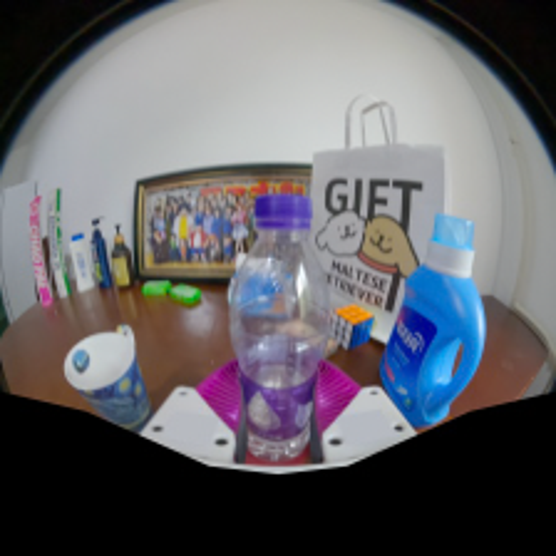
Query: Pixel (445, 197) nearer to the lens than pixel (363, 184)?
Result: yes
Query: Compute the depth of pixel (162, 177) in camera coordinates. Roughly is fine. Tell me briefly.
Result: 548mm.
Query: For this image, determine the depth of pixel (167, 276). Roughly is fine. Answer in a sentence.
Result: It's 602mm away.
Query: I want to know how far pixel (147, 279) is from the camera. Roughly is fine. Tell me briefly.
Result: Around 606mm.
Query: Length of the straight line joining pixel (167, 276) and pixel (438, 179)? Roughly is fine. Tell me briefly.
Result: Estimated: 695mm.
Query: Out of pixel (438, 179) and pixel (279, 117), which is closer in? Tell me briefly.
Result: Pixel (438, 179), by the look of it.
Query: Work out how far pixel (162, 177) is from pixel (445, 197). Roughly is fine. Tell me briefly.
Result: Around 705mm.
